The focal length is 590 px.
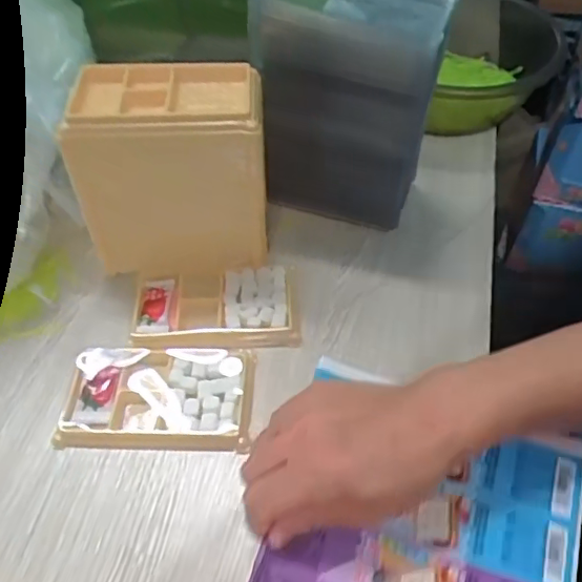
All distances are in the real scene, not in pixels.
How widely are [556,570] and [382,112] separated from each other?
0.331 metres

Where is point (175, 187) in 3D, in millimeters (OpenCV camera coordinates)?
(-87, -78, 443)

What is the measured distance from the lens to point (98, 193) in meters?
0.449

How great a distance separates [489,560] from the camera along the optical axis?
334 millimetres

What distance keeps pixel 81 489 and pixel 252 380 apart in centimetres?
13.7

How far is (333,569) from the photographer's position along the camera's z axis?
317 millimetres

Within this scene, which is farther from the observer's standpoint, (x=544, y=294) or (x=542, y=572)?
(x=544, y=294)

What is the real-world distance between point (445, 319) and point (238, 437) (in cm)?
19.5

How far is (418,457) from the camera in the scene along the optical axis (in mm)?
300

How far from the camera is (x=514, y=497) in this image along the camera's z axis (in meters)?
0.353

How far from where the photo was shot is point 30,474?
1.322ft

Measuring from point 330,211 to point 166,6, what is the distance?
36.2 cm

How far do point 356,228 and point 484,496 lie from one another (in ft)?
0.891

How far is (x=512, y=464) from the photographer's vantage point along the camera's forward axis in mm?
362

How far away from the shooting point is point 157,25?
2.402 ft

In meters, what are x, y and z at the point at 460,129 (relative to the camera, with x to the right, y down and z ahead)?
(0.182, -0.173, 0.630)

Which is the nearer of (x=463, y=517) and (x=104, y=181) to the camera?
(x=463, y=517)

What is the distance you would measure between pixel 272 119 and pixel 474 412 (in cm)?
30.5

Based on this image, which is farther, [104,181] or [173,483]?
[104,181]

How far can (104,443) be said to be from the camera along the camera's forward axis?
412 millimetres

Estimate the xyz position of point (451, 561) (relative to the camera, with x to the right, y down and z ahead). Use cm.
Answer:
(9.1, 15.3, 33.2)

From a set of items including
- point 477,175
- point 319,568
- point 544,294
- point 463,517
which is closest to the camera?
point 319,568

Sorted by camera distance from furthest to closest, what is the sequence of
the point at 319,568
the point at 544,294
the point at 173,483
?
1. the point at 544,294
2. the point at 173,483
3. the point at 319,568
